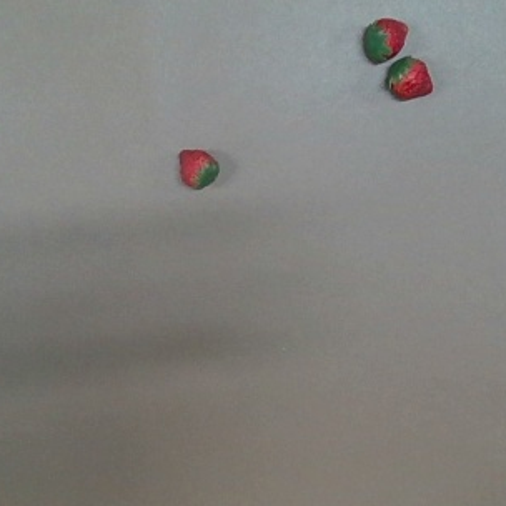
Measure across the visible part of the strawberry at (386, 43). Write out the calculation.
True size ≈ 3.2 cm
Edge pixels: (386, 19), (386, 60)
Size in the image = 60 − 19 = 41 px
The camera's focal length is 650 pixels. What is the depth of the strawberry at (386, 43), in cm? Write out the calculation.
Depth = focal length × true size / size in the image = 650 × 3.2 / 41 = 50.7 cm
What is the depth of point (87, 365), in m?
0.639
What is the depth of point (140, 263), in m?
0.606
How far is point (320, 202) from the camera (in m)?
0.587
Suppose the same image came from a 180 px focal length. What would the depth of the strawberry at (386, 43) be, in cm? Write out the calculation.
Depth = focal length × true size / size in the image = 180 × 3.2 / 41 = 14.0 cm
